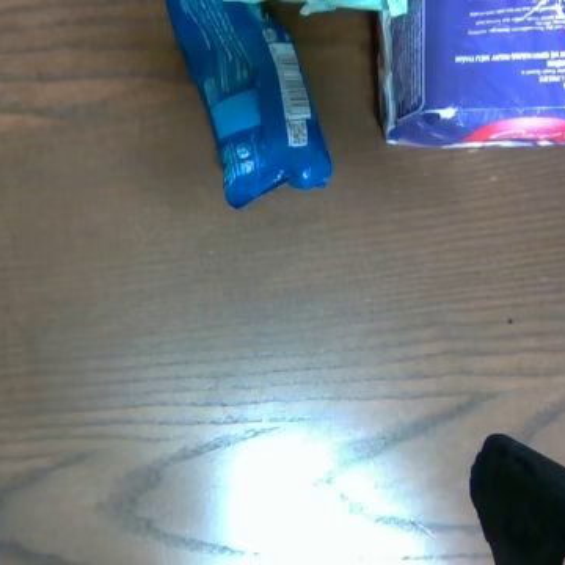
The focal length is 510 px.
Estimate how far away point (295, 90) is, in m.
0.233
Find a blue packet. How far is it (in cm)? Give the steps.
Position in the image: (234, 41)
Opposite edges: (205, 105), (301, 75)
Apparent size = sqrt((301 - 205)**2 + (105 - 75)**2) = 101 px
Physical size ~ 4.6 cm
Depth = focal length * physical size / apparent size = 510 * 4.6 / 101 = 23.2 cm
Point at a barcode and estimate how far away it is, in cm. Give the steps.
Position in the image: (287, 65)
Opposite edges: (282, 45), (300, 118)
Apparent size = sqrt((300 - 282)**2 + (118 - 45)**2) = 75 px
Physical size ~ 3.5 cm
Depth = focal length * physical size / apparent size = 510 * 3.5 / 75 = 23.8 cm
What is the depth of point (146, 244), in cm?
27.3
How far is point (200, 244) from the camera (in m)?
0.272
